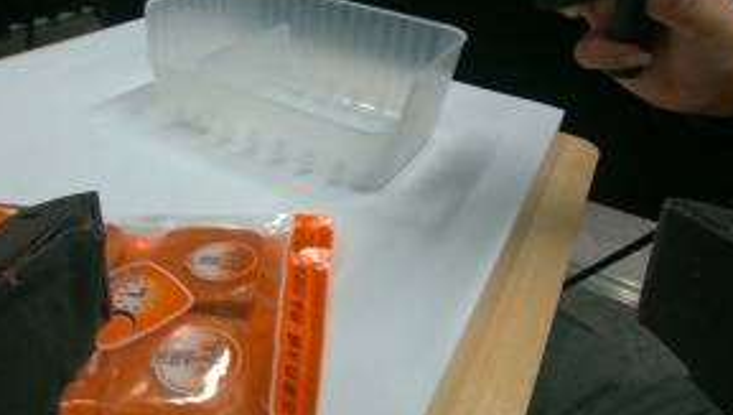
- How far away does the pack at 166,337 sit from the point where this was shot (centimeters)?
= 23.7
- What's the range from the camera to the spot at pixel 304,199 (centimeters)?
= 38.6
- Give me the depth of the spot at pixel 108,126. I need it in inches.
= 17.2
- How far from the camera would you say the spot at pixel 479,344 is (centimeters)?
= 31.1
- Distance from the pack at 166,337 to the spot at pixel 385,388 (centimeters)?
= 10.5
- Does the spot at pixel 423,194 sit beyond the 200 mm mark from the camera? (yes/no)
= Yes
